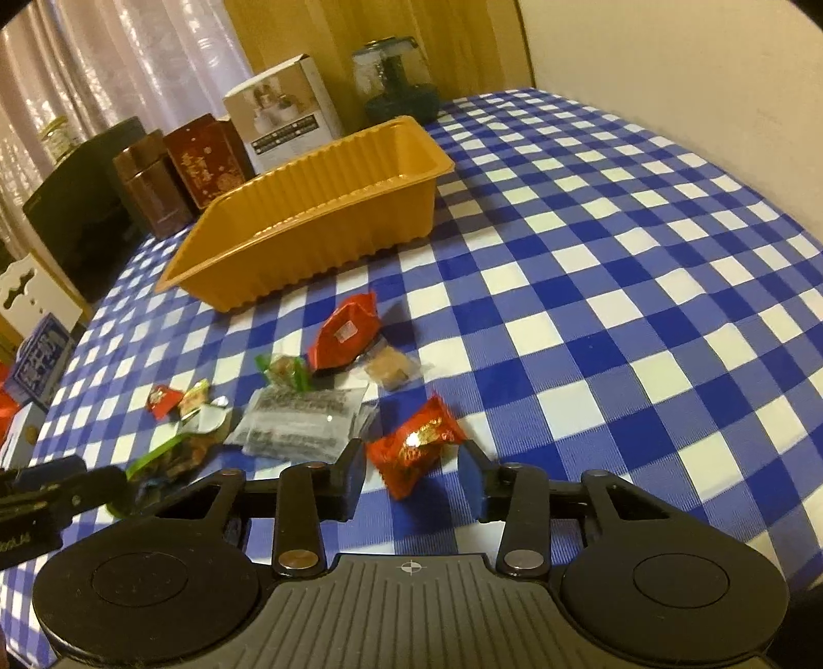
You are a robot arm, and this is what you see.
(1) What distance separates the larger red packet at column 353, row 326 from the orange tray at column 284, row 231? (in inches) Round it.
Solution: About 4 in
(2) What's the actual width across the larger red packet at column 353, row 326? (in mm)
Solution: About 29 mm
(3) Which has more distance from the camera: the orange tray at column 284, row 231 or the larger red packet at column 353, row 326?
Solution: The orange tray
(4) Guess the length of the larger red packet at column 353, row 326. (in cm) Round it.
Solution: About 6 cm
